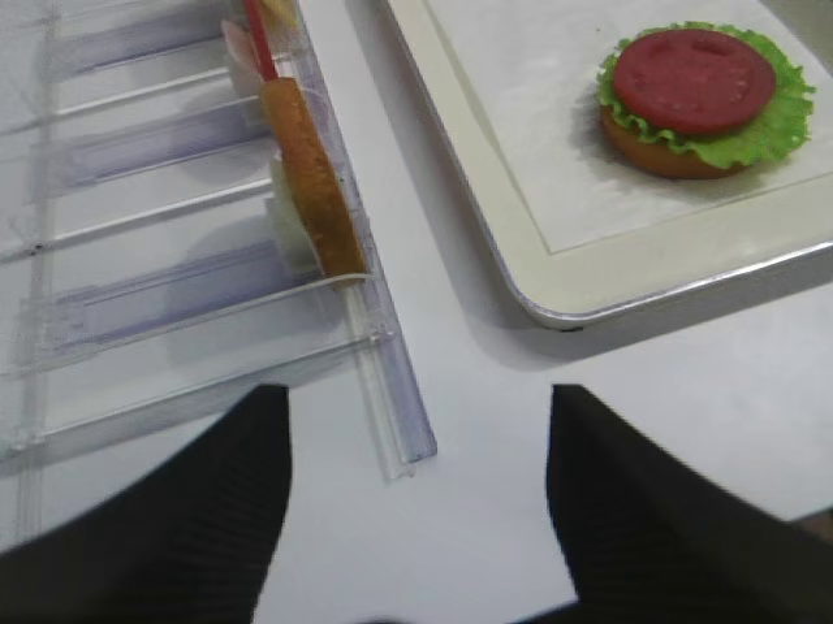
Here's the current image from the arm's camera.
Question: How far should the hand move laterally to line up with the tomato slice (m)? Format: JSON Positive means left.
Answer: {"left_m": -0.151}

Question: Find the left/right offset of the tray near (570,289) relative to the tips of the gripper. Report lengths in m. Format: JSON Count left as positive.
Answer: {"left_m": -0.077}

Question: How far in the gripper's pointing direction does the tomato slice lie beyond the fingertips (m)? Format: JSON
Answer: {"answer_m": 0.261}

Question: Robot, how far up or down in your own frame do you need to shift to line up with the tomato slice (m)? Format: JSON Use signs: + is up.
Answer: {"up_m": 0.045}

